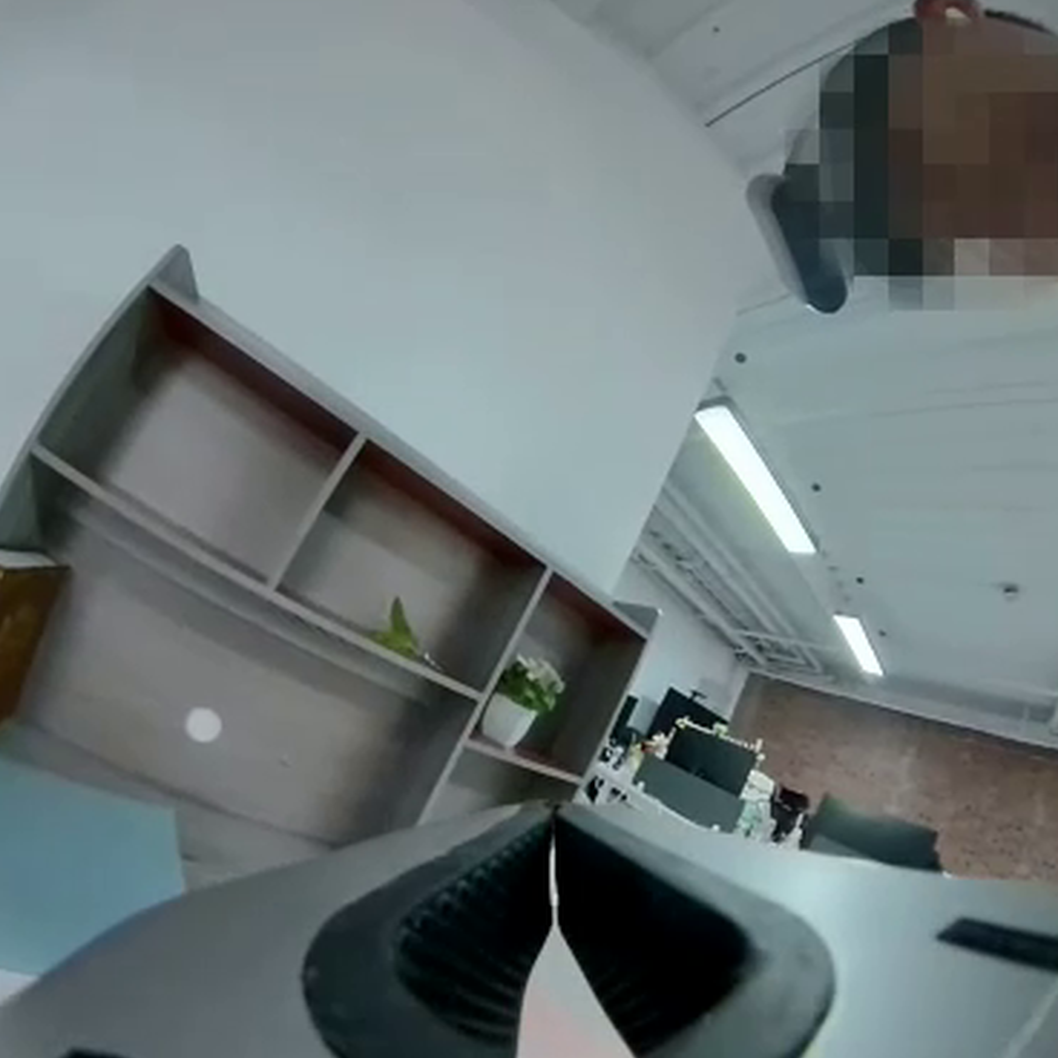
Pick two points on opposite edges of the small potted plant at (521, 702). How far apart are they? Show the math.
Actual span: about 14.3 cm
Endpoints: (502, 742), (544, 659)
Span in the image = sqrt((544 - 502)^2 + (742 - 659)^2) = 93 px
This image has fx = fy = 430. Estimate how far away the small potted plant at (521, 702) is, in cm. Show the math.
Distance = focal length * actual span / span in the image = 430 * 14.3 / 93 = 66.1 cm
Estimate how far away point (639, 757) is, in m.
2.894
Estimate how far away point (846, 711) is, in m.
4.379
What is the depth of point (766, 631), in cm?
459.1
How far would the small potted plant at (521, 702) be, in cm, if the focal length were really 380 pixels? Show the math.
Distance = focal length * actual span / span in the image = 380 * 14.3 / 93 = 58.4 cm
